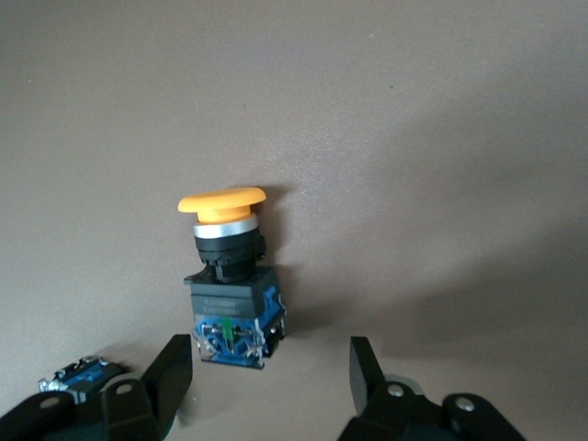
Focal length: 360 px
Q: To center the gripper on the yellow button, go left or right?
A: That's left.
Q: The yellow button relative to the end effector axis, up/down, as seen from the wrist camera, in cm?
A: 6.7 centimeters up relative to the gripper axis.
